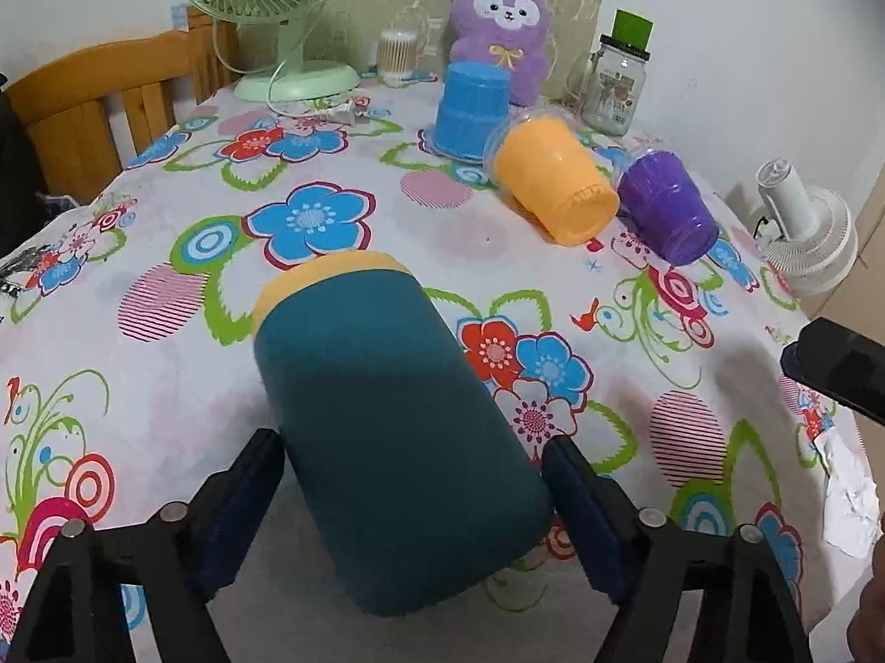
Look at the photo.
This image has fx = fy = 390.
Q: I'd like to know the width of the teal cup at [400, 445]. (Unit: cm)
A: Roughly 5.9 cm.
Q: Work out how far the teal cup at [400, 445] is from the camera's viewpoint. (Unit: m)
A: Its depth is about 0.089 m.
